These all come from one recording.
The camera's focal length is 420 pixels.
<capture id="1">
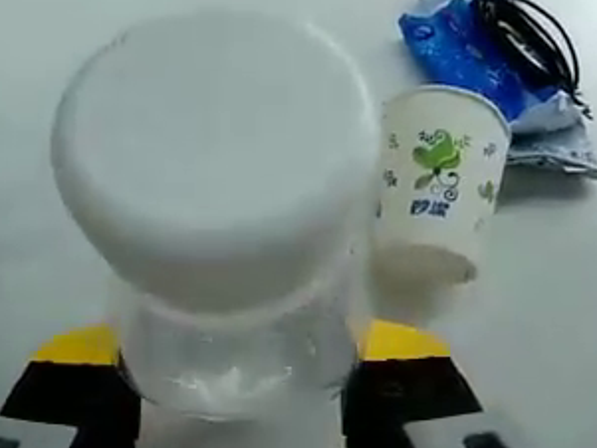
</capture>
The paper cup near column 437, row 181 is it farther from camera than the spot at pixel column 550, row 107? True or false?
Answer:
false
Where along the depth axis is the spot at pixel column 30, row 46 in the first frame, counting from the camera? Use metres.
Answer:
0.281 meters
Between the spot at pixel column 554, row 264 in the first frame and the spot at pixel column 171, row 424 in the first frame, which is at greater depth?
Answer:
the spot at pixel column 554, row 264 in the first frame
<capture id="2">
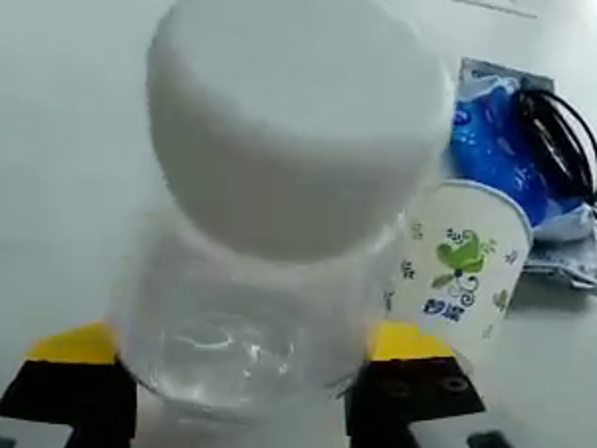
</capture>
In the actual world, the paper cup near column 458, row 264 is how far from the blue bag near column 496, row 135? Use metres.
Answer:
0.151 meters
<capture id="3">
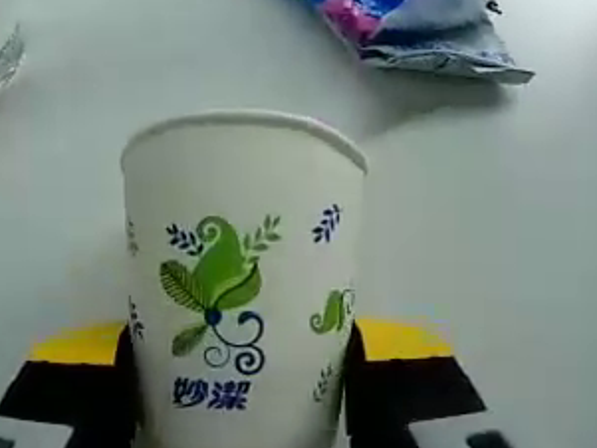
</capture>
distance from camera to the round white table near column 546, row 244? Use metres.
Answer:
0.177 meters
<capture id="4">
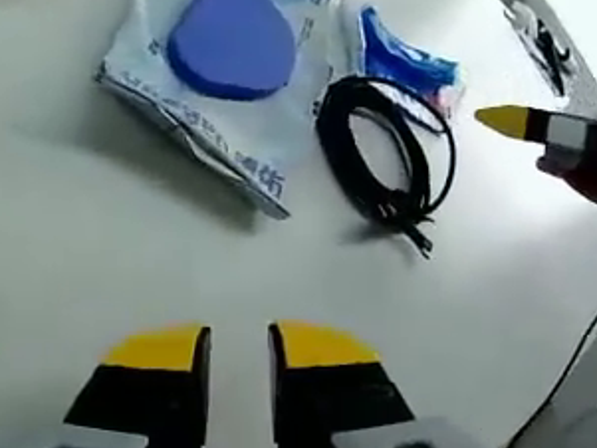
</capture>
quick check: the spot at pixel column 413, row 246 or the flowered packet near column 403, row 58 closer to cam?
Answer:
the spot at pixel column 413, row 246
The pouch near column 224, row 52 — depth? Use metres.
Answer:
0.205 meters
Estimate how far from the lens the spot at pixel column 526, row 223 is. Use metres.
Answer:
0.438 meters
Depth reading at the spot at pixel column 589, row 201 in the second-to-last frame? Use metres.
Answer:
0.193 meters
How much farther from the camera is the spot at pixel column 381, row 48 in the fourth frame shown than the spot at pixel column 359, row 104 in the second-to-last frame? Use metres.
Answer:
0.123 meters
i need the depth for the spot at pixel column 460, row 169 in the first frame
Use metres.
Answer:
0.178 meters
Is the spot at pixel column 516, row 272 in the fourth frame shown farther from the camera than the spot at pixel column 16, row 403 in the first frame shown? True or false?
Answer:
true
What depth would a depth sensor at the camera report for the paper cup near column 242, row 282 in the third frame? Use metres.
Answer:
0.086 meters
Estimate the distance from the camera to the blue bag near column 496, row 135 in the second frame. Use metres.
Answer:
0.277 meters
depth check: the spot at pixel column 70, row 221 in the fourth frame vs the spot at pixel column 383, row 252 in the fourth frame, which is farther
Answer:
the spot at pixel column 383, row 252 in the fourth frame
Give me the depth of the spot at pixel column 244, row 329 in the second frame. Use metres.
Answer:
0.082 meters
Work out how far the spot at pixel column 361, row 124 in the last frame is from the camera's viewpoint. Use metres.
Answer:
0.283 meters
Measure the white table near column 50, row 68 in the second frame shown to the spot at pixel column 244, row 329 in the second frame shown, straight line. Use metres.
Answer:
0.284 meters
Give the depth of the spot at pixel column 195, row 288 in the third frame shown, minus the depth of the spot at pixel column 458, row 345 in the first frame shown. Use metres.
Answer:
-0.115 meters
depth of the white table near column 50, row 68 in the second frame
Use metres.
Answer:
0.259 meters
